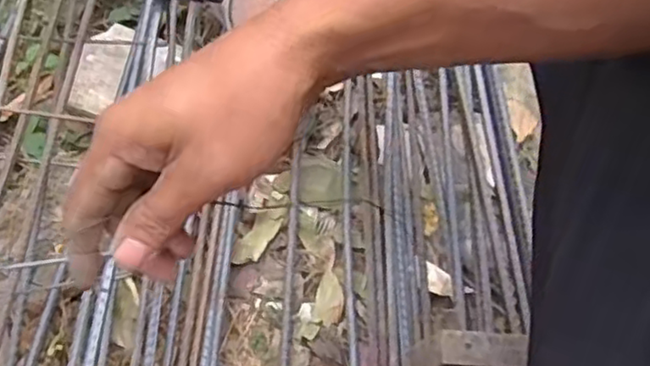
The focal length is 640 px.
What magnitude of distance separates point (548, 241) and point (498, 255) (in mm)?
332

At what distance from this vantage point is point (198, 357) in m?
0.648

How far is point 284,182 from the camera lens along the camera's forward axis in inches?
29.42

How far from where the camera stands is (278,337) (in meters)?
0.684

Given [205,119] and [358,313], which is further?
[358,313]

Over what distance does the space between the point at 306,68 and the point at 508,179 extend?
55.0 centimetres

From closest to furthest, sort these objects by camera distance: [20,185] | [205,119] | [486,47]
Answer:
[205,119] → [486,47] → [20,185]

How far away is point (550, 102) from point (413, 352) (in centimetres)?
31.5

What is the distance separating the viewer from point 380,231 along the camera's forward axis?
0.725 metres

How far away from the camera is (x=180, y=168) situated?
0.264 metres

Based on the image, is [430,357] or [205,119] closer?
[205,119]

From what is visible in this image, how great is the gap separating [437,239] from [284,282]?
0.176m

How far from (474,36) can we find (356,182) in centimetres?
49.2

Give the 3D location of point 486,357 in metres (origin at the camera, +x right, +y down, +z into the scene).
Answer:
(0.133, 0.147, 0.567)

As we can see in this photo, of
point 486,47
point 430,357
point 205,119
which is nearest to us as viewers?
point 205,119

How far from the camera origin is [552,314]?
1.286 ft

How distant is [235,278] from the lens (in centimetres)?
71.4

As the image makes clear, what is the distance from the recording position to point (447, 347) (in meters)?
0.567

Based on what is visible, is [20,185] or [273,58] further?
[20,185]

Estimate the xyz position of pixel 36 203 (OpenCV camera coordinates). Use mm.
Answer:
(-317, 23, 669)

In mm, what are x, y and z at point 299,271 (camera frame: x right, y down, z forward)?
(-30, 100, 728)

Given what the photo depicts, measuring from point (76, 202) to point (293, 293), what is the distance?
1.474ft

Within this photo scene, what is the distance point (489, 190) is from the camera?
2.504ft
